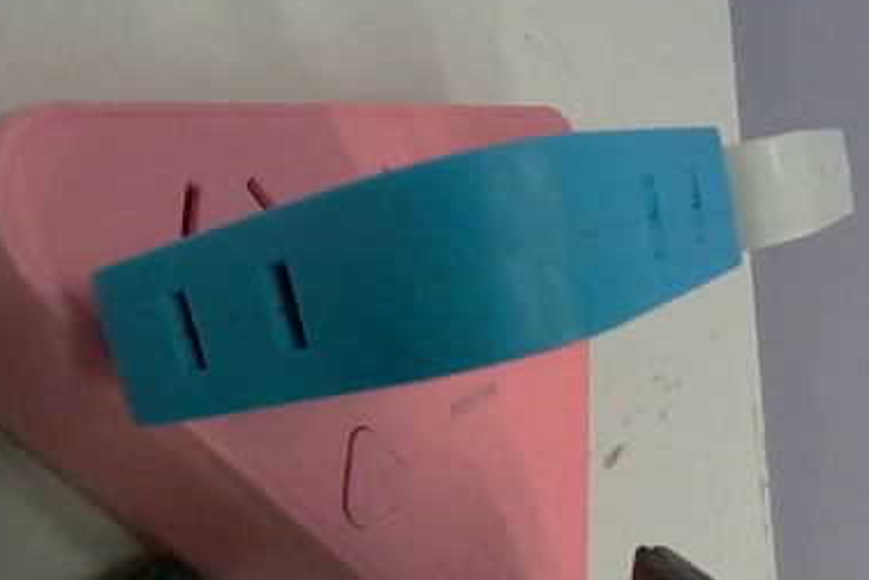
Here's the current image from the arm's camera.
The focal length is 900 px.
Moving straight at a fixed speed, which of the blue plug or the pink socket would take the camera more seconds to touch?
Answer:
The pink socket.
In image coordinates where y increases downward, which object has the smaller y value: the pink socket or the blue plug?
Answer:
The blue plug.
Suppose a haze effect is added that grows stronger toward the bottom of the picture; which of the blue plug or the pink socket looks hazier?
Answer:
The pink socket.
